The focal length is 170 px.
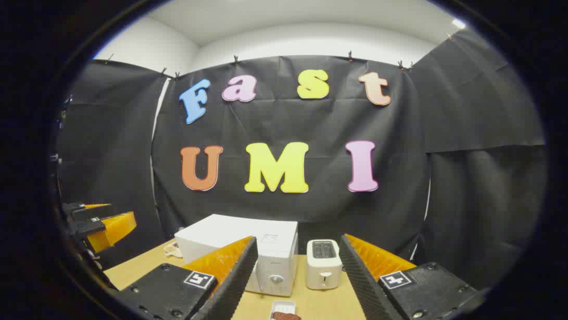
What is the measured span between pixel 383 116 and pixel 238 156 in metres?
0.90

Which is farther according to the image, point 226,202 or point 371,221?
point 226,202

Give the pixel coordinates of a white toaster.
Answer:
(323, 270)

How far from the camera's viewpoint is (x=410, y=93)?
2.589 ft

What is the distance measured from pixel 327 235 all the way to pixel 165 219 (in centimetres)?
116.8

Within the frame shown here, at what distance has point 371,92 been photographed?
85.3 cm

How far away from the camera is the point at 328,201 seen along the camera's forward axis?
842 millimetres

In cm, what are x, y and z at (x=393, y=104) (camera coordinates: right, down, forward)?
(66.4, -41.0, 81.2)

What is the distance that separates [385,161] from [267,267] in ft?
2.68

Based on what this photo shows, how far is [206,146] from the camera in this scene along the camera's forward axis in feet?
3.22

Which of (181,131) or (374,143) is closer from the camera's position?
(374,143)

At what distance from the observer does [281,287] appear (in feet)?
1.22

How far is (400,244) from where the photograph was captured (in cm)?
72.1

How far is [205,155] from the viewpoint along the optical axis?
98.0 cm

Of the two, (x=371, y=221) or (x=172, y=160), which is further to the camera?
(x=172, y=160)

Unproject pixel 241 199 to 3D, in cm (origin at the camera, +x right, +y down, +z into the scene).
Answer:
(-25.4, 26.1, 93.0)

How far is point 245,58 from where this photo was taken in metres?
1.02

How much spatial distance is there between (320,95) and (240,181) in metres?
0.76
